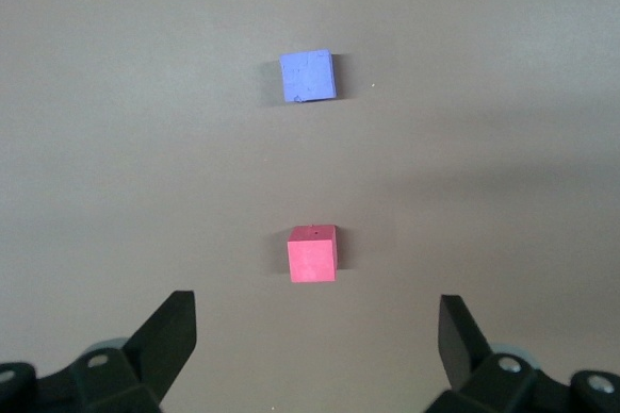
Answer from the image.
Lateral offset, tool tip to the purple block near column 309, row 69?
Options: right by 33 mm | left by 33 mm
left by 33 mm
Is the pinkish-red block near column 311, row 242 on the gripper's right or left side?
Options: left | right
left
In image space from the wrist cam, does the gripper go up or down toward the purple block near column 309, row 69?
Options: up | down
up
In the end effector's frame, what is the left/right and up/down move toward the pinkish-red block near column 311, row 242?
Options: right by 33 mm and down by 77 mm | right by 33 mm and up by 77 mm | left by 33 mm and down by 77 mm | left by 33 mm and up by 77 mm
left by 33 mm and down by 77 mm
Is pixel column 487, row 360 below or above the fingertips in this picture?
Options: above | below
below
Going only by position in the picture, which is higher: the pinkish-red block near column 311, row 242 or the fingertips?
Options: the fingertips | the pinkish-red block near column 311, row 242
the pinkish-red block near column 311, row 242
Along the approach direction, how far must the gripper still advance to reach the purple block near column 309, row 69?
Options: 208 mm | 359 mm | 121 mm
359 mm
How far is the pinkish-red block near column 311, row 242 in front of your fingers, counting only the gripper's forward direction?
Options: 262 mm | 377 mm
377 mm
